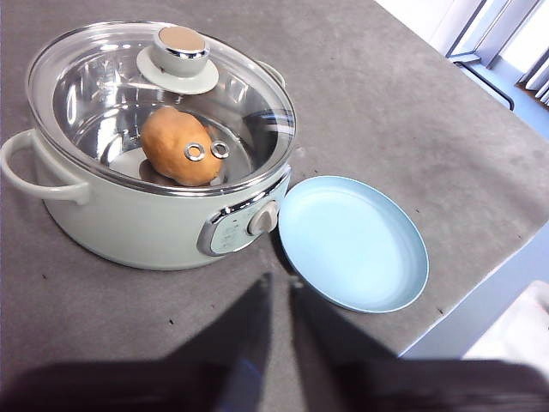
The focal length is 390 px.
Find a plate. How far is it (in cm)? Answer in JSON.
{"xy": [349, 240], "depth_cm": 49.6}
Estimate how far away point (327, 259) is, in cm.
46.7
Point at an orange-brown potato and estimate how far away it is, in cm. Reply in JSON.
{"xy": [170, 129], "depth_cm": 37.8}
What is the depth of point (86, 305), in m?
0.360
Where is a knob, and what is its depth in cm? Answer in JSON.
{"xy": [263, 221], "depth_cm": 37.0}
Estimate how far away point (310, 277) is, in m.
0.442
